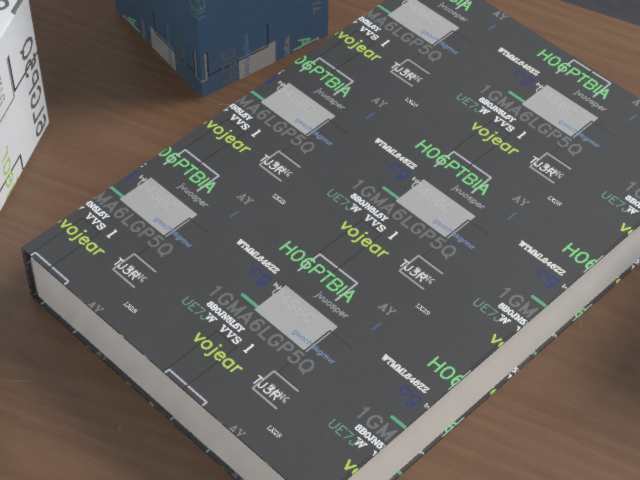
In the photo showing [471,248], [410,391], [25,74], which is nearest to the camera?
[410,391]

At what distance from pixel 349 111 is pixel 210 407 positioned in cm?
15.6

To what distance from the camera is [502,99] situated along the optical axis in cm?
66.2

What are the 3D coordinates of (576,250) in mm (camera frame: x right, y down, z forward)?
(99, 4, 610)

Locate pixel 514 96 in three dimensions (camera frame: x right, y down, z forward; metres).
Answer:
(0.081, -0.060, 0.663)

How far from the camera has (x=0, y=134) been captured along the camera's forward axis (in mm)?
642

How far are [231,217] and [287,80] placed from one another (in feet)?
0.261

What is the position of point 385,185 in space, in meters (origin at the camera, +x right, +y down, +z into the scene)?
(0.026, -0.022, 0.630)

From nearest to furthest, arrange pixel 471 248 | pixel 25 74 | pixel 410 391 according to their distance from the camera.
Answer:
pixel 410 391 < pixel 471 248 < pixel 25 74

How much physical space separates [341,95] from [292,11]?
0.204 ft

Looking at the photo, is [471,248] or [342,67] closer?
[471,248]

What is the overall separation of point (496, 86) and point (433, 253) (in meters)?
0.097

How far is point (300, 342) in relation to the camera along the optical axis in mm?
580

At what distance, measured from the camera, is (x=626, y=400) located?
1.979 feet

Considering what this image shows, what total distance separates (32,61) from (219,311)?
148mm

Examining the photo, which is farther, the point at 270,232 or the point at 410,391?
the point at 270,232

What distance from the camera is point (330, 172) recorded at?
63.4 cm

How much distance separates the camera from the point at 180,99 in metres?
0.704

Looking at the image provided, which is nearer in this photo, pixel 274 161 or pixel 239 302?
pixel 239 302

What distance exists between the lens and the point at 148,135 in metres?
0.690

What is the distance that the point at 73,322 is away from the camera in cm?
61.8

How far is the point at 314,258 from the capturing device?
0.606 metres

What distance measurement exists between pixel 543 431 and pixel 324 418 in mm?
90
